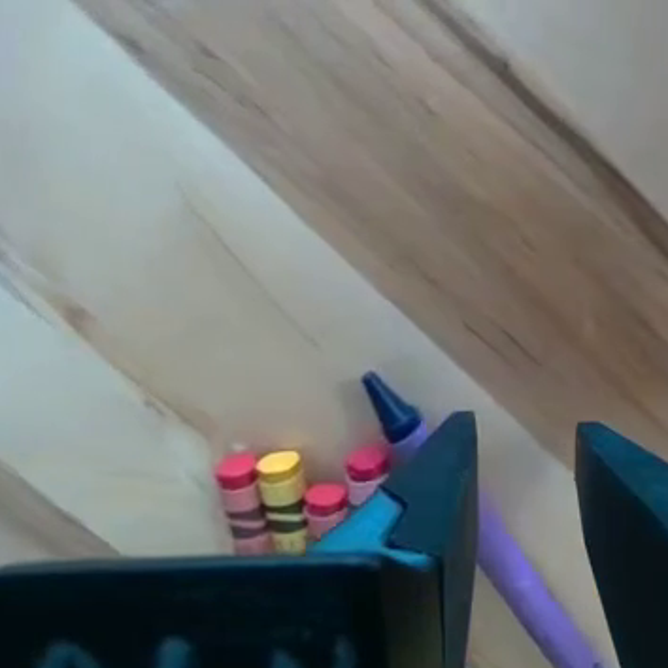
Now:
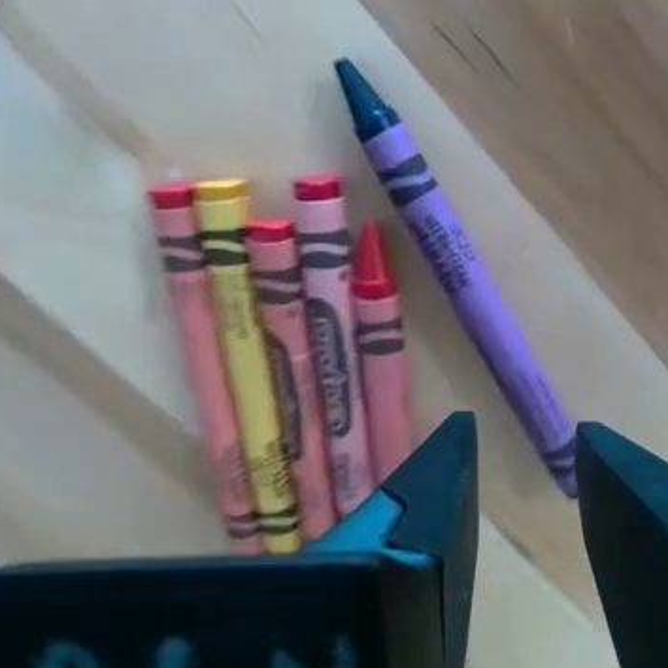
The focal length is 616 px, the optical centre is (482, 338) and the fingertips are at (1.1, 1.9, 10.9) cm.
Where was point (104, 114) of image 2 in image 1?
[176, 403]
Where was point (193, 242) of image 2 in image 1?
[257, 513]
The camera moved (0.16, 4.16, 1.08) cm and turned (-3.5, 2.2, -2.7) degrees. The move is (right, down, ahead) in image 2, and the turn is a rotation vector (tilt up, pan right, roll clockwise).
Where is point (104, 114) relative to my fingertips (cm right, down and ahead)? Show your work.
Same point in image 1: (176, 403)
Lens distortion: small
Without the rotation = (176, 403) rotated by (3.5, -2.2, 2.7) degrees = (145, 351)
Shift in y = 351 - 114 = 237 px
Pixels from centre = 351 - 338 = 13 px
Depth = (focal length · move down - pixels from centre · move ahead) / shift = (616 · 4.16 - 13 · 1.08) / 237 = (2562.56 - 14.04) / 237 = 2548.52 / 237 = 10.8 cm
Right of the camera = (x - centre x) · depth / focal length = (104 - 482) · 10.8 / 616 = -6.6 cm
Down from the camera = (y - centre y) · depth / focal length = (114 - 338) · 10.8 / 616 = -3.9 cm
From the fingertips = (right, down, depth) - fingertips = (-6.6, -3.9, 10.8) - (1.1, 1.9, 10.9) = (-7.7, -5.8, -0.1) cm
Between the fingers? no
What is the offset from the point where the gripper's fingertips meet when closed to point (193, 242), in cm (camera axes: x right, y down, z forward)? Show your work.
Same point in image 1: (257, 513)
Lens distortion: small
Without the rotation = (257, 513) rotated by (3.5, -2.2, 2.7) degrees = (226, 464)
Shift in y = 464 - 242 = 222 px
Pixels from centre = 464 - 338 = 126 px
Depth = (focal length · move down - pixels from centre · move ahead) / shift = (616 · 4.16 - 126 · 1.08) / 222 = (2562.56 - 136.08) / 222 = 2426.48 / 222 = 10.9 cm
Right of the camera = (x - centre x) · depth / focal length = (193 - 482) · 10.9 / 616 = -5.1 cm
Down from the camera = (y - centre y) · depth / focal length = (242 - 338) · 10.9 / 616 = -1.7 cm
From the fingertips = (right, down, depth) - fingertips = (-5.1, -1.7, 10.9) - (1.1, 1.9, 10.9) = (-6.2, -3.6, 0.0) cm
Between the fingers? no
